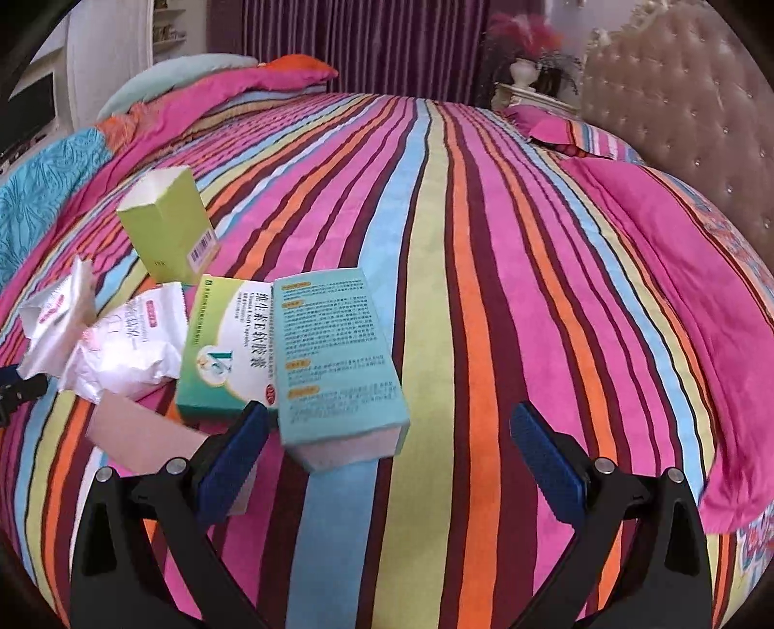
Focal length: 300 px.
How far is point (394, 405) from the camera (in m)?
0.102
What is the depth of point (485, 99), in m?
1.828
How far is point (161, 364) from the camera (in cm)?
13.3
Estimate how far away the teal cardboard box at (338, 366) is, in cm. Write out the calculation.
True size ~ 4.6 cm
Edge pixels: (274, 381), (390, 355)
Size in pixels = sqrt((390 - 274)**2 + (381 - 355)**2) = 119 px
Depth = focal length * true size / size in pixels = 300 * 4.6 / 119 = 11.6 cm
